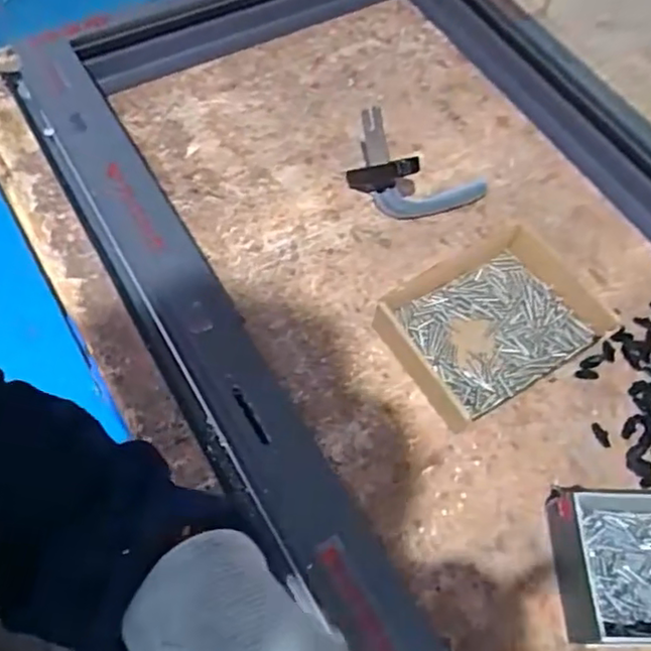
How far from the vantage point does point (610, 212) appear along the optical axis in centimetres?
69.9

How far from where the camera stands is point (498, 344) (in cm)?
60.3

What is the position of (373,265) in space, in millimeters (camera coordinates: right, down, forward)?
(46, -59, 635)

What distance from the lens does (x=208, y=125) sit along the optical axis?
0.704 metres

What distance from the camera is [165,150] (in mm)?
679

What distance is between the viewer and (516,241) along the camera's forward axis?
641mm

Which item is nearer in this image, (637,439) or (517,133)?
(637,439)

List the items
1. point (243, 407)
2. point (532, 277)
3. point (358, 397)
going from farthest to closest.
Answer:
1. point (532, 277)
2. point (358, 397)
3. point (243, 407)

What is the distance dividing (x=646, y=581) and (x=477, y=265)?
30.1cm

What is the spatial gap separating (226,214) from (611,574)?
1.509 feet

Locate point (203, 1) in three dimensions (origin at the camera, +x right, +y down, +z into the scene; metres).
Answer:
(-0.137, -0.362, 0.712)

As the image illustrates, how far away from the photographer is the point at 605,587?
505 mm

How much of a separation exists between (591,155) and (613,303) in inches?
7.25

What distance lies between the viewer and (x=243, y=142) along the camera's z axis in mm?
700

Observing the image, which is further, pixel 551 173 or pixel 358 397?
pixel 551 173

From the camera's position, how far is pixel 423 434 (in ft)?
1.840

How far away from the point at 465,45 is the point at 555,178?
21.3cm

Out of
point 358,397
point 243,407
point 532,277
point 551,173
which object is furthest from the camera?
point 551,173

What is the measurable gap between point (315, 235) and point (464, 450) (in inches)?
9.91

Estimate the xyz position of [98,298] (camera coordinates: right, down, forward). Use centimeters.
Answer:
(-21.0, -2.5, 58.7)

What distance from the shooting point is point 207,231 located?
25.09 inches

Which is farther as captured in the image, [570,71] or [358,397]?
[570,71]

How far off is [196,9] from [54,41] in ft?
0.529
